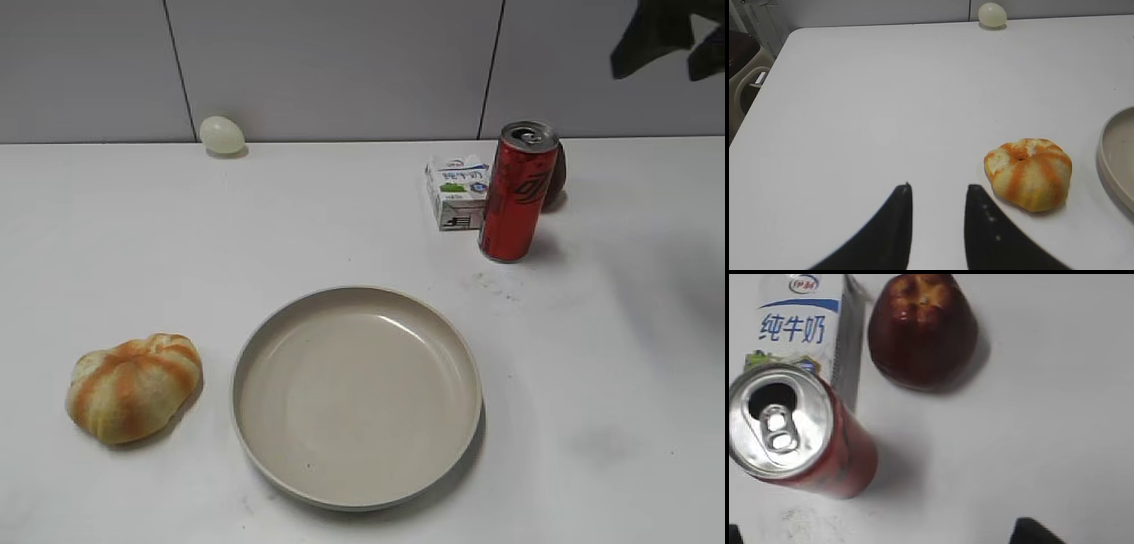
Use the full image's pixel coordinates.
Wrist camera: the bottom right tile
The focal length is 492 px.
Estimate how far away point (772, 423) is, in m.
0.219
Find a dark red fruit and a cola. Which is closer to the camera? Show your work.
Dark red fruit: at (922, 326), depth ≈ 28.6 cm
Cola: at (804, 438), depth ≈ 21.7 cm
Compare the depths: 21.7 < 28.6
Closer to the camera: cola
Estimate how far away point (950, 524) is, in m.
0.335
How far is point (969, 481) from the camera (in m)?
0.337
